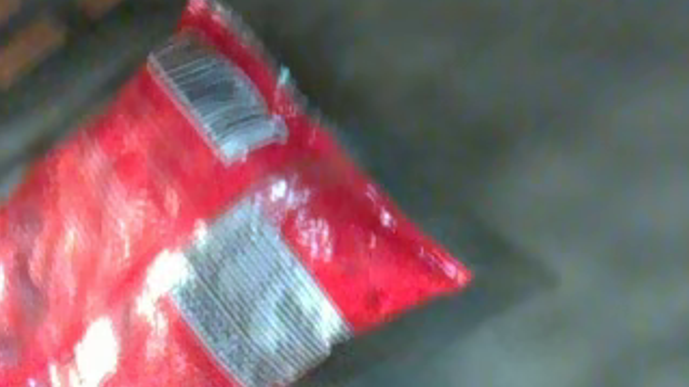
Operator: Say which is more distant from the camera: the point at (96, 379) or the point at (366, 150). Return JSON.
Robot: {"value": "point at (366, 150)"}
Operator: Say which is more distant from the camera: the point at (68, 221) or the point at (452, 176). Return JSON.
Robot: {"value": "point at (452, 176)"}
Operator: What's the depth to the point at (346, 381)? Give it in centimetres. Return JSON.
Robot: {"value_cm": 20.6}
Operator: How far is it from the point at (3, 39) over to the point at (96, 379)? Give it in centimetres. Return JSON.
Robot: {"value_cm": 10.0}
Operator: Quick one: depth of the point at (338, 130)? Give it in centimetres. Return JSON.
Robot: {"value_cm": 21.5}
Operator: Are the camera and the point at (3, 39) separated by more than 40 centimeters? Return JSON.
Robot: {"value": false}
Operator: Not the pixel distance, the real one: how far is the point at (366, 150) from the point at (338, 130)? Give it in centimetres. Return JSON.
Robot: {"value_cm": 1.1}
